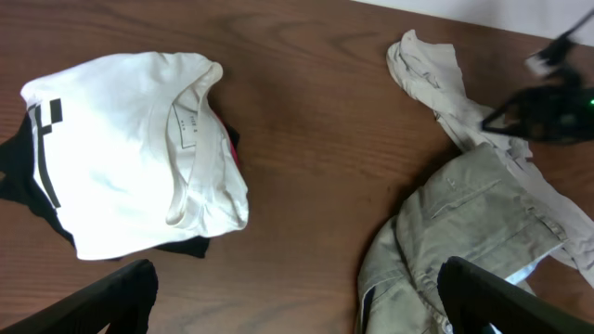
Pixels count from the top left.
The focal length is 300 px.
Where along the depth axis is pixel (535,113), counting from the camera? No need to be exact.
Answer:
15 in
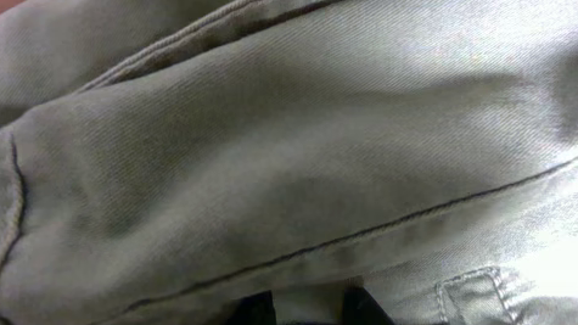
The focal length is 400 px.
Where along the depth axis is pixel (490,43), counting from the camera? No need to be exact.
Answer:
3 in
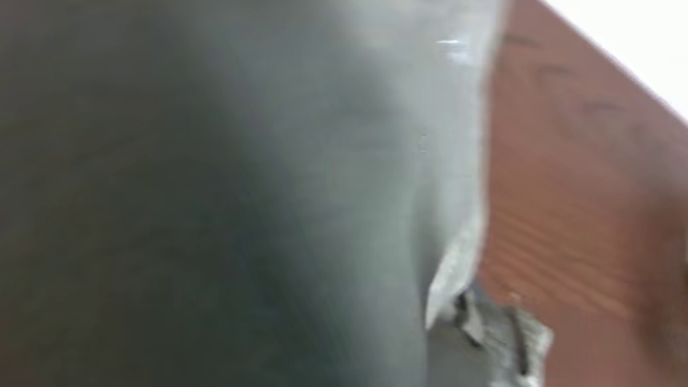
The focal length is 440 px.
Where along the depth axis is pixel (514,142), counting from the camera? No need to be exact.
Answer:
19 in
